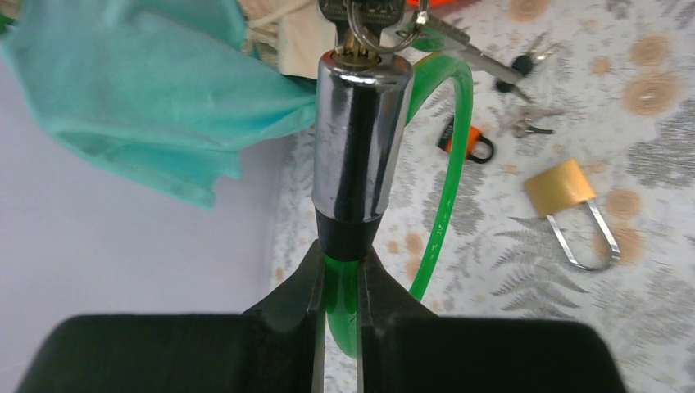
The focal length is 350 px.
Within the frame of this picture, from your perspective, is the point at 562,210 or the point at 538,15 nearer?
the point at 562,210

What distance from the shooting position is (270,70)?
57.5 cm

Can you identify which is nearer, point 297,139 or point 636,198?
point 636,198

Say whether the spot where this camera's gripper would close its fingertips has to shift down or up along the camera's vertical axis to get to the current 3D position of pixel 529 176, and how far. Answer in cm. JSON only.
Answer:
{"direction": "up", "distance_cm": 4.6}

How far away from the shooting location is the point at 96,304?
1.869 ft

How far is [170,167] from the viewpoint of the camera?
0.445 meters

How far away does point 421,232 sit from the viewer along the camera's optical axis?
19.77 inches

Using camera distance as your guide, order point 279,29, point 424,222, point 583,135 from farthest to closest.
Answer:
point 279,29, point 424,222, point 583,135

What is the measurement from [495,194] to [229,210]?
0.505 m

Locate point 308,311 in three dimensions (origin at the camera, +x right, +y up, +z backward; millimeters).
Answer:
(-9, -24, -75)

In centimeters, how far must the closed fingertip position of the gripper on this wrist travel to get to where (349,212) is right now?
5.8

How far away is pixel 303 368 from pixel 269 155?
2.377 ft

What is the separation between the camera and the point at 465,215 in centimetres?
45.6

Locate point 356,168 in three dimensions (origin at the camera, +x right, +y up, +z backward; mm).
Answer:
(2, 8, -85)

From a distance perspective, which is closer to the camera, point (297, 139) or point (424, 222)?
point (424, 222)

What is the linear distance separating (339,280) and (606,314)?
14.17 inches

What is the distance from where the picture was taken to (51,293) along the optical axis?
52.8cm

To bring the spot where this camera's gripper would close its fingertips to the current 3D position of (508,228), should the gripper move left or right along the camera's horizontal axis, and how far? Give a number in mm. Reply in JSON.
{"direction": "right", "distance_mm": 191}

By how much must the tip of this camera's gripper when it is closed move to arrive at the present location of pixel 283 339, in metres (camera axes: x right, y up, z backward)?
(-0.006, 0.002, 0.107)

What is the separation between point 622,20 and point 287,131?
1.406ft

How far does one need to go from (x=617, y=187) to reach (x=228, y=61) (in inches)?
20.53

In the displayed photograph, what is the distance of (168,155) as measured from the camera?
44.6 cm

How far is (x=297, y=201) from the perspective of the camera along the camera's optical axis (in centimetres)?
71.1

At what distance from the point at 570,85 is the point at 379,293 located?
1.314ft

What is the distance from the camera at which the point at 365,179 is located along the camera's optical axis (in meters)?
0.087

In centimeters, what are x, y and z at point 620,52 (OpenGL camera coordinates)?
(27.1, 14.7, -34.8)

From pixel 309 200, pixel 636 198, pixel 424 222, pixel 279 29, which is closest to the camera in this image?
pixel 636 198
